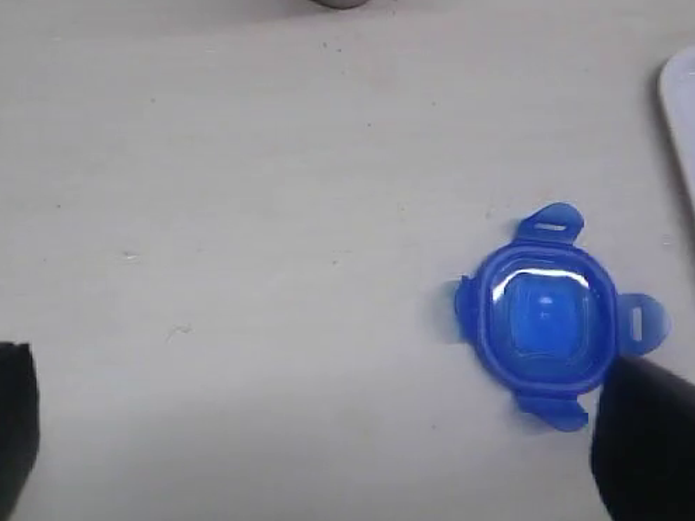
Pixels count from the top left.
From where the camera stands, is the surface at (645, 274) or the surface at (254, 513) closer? The surface at (254, 513)
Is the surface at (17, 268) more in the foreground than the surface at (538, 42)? Yes
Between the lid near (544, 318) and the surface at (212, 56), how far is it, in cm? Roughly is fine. ~23 cm
